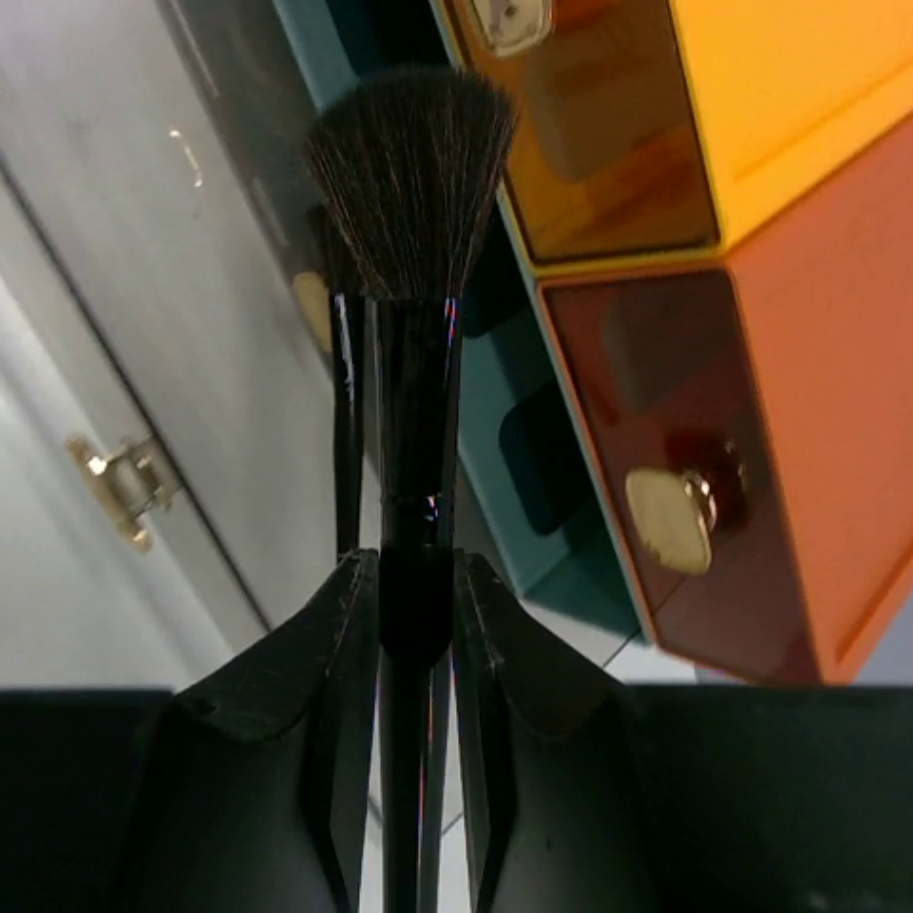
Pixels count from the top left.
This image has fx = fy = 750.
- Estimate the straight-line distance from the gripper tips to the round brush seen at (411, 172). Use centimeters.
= 7.2
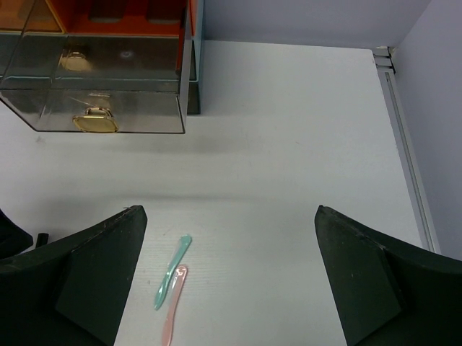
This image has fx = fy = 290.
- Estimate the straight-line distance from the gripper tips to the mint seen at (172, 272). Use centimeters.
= 28.2
